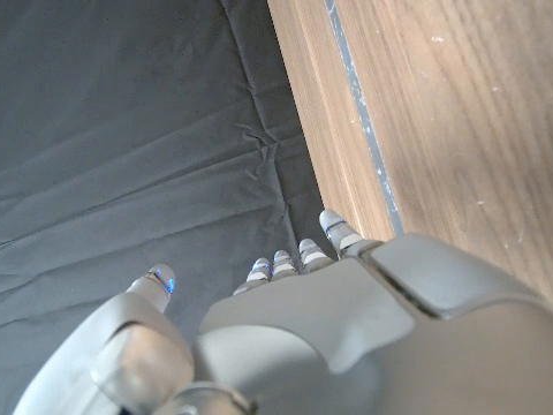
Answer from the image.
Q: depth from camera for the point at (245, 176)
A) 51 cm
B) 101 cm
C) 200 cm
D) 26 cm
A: A
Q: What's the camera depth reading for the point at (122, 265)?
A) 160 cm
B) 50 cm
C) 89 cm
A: B
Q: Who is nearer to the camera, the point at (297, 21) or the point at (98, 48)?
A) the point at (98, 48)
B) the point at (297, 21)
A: B
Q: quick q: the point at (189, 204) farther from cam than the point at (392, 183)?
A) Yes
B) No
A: A
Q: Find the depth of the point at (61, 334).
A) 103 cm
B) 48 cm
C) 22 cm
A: B
